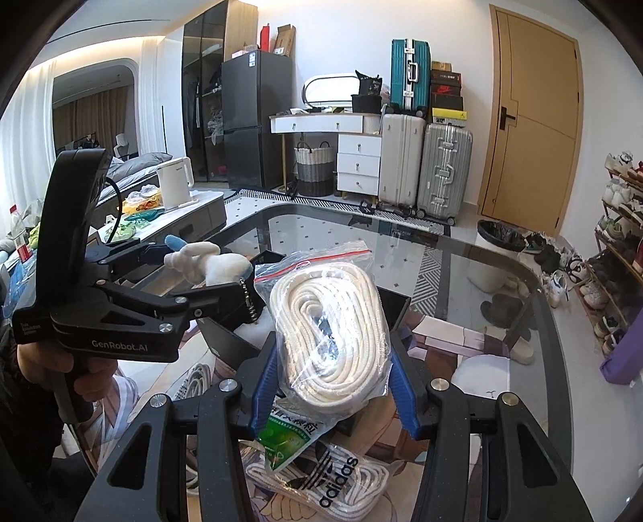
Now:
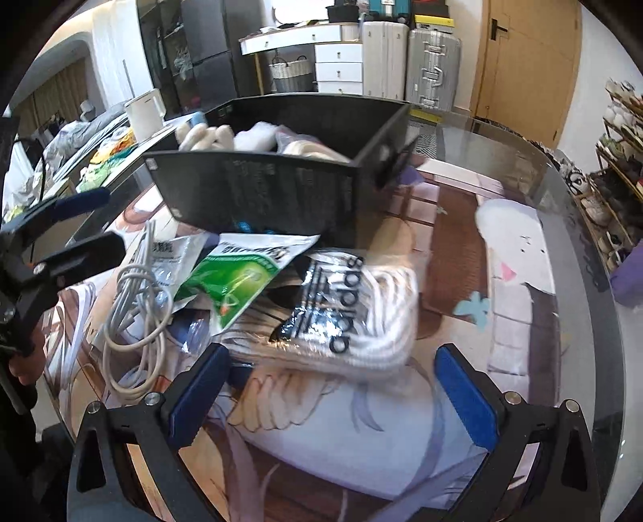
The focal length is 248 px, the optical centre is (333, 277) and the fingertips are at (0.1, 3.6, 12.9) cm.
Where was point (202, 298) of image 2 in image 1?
[255, 443]
